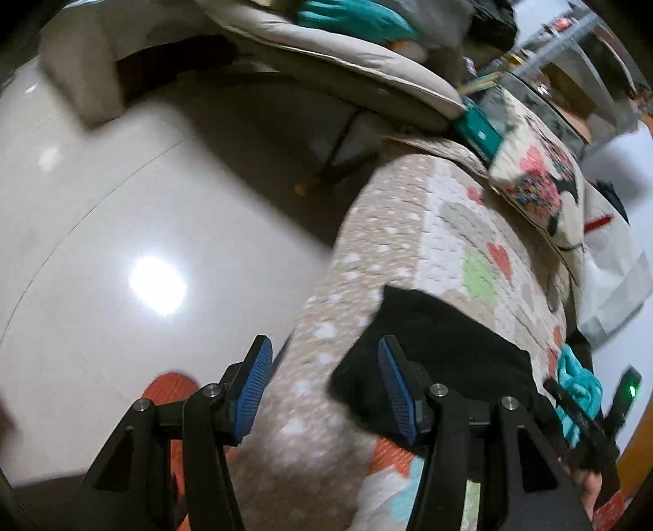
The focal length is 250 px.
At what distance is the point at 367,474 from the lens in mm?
153

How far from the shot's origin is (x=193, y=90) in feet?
2.085

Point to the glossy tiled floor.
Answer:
(102, 204)

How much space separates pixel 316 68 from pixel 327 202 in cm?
41.3

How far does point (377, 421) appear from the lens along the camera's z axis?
0.170 meters

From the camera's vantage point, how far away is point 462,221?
13.27 inches

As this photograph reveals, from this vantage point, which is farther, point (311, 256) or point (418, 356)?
point (311, 256)

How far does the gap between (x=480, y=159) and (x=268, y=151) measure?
1.915 feet

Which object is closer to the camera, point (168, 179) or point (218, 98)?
point (168, 179)

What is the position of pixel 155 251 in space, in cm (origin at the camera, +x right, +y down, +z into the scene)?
(-37.5, -5.3, 45.7)

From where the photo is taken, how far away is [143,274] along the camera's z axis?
16.96 inches

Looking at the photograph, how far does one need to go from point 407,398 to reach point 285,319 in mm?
500

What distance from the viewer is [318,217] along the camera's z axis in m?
0.682

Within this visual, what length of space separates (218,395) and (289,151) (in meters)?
0.786

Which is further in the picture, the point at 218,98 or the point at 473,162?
the point at 218,98

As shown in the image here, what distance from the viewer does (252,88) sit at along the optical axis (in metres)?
0.771

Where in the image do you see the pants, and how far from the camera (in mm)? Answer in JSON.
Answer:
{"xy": [429, 338], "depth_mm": 195}

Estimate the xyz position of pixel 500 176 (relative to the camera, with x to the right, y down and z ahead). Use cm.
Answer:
(31.1, -17.7, 34.4)

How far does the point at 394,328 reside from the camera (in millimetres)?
190
